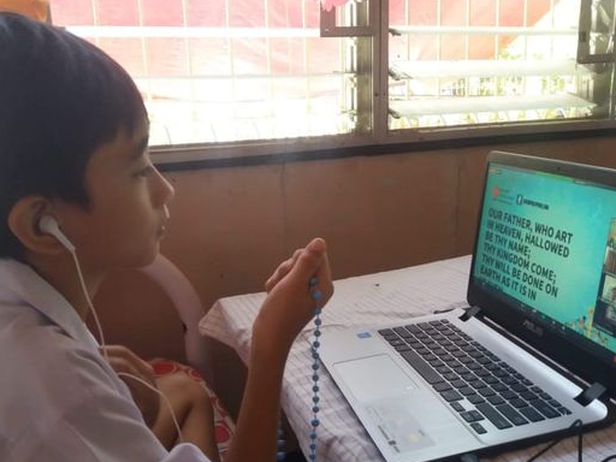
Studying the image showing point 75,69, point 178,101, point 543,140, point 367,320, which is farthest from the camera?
point 543,140

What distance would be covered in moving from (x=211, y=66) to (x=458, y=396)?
1.09m

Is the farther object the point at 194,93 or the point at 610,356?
the point at 194,93

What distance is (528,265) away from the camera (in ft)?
3.11

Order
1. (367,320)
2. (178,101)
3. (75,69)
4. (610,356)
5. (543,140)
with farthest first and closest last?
(543,140) → (178,101) → (367,320) → (610,356) → (75,69)

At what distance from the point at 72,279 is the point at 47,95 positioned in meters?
0.22

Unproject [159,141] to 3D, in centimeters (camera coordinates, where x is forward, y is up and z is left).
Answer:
(155, 22, 37)

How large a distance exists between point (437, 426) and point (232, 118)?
1081mm

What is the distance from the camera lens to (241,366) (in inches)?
65.5

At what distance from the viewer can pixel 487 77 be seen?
73.7 inches

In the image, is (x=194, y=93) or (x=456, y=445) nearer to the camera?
(x=456, y=445)

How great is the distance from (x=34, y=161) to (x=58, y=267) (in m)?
0.14

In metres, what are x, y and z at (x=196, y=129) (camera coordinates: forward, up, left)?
(1.59, 0.26, 0.29)

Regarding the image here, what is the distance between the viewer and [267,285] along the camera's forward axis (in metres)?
0.84

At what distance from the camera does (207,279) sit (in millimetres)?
1617

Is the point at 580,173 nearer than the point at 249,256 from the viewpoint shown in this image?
Yes

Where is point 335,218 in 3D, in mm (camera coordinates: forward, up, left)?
(1726, 35, -76)

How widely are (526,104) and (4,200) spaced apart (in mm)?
1674

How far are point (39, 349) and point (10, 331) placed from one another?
0.13 feet

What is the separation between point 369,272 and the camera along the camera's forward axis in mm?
1799

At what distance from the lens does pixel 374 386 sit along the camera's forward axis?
85 cm

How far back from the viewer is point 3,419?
54 centimetres

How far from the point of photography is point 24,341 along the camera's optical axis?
0.58m
